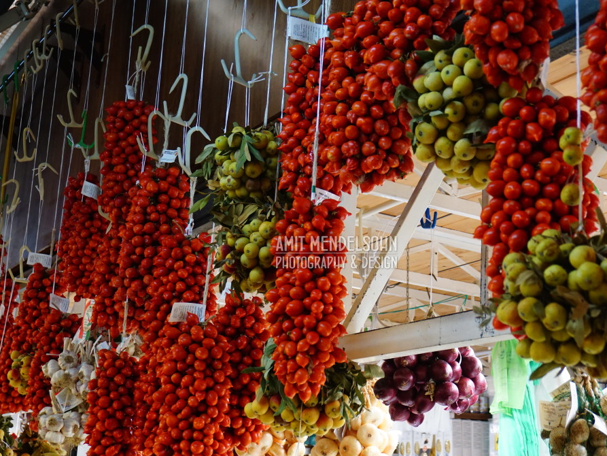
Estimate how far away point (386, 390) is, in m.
2.648
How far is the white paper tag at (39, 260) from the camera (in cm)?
392.0
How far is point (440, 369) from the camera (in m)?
2.643
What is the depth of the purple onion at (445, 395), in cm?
264.6
